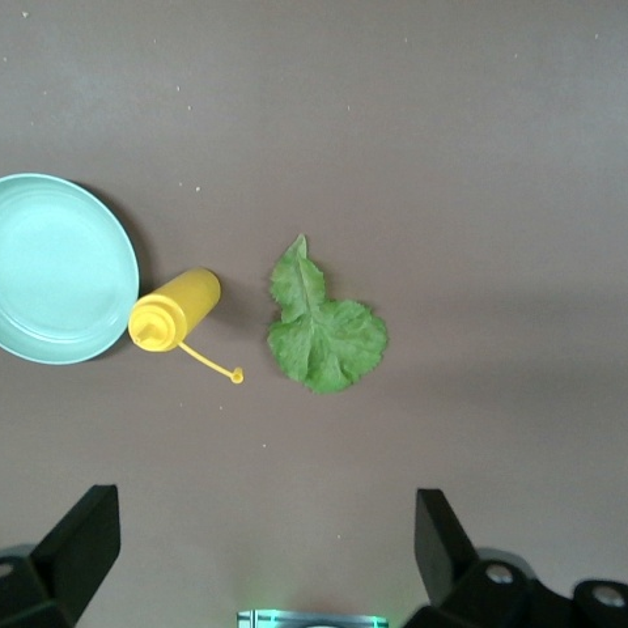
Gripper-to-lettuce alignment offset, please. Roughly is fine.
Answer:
Right by 0.03 meters, up by 0.00 meters.
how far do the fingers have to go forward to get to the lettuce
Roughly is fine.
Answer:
0.37 meters.
